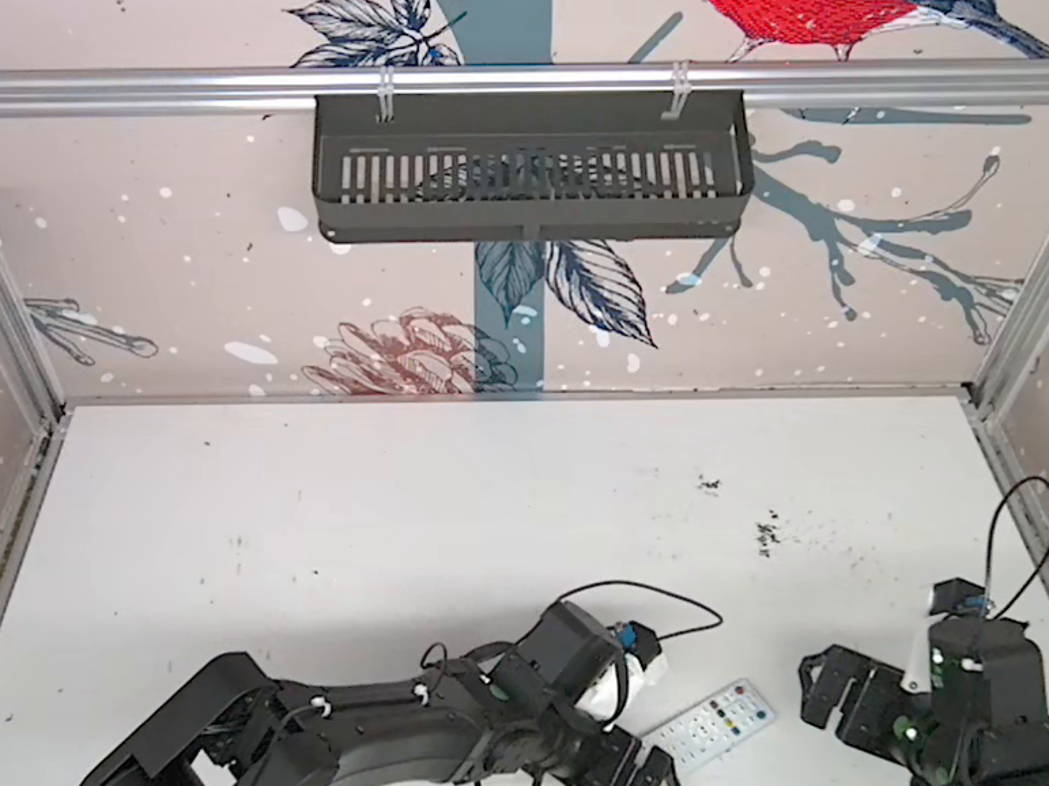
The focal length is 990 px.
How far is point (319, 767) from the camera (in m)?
0.496
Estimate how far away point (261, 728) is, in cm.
54.0
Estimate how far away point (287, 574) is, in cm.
108.8
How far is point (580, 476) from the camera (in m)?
1.179
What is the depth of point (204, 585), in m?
1.082
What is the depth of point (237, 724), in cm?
54.8
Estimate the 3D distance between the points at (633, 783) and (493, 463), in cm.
48.7
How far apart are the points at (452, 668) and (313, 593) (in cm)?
41.7
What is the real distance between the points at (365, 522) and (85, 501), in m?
0.348
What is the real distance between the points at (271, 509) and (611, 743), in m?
0.518
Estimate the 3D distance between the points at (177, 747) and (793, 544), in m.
0.782
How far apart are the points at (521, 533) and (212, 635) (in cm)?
35.4
